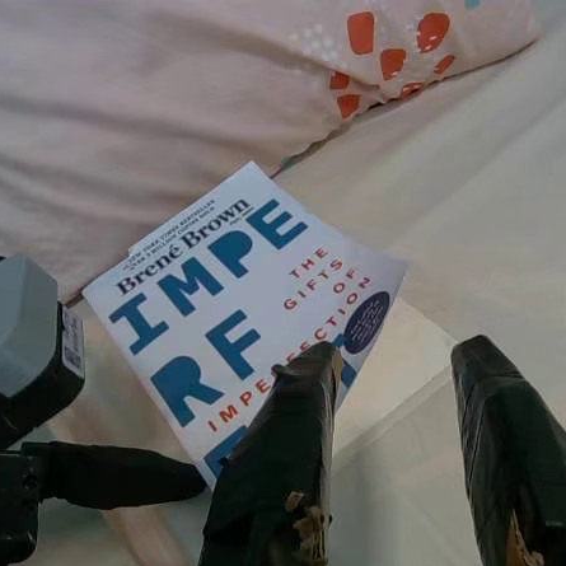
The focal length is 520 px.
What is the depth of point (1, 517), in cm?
15.3
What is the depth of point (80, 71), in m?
0.289
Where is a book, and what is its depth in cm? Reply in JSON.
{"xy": [239, 305], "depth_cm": 28.7}
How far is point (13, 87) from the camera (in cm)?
27.5
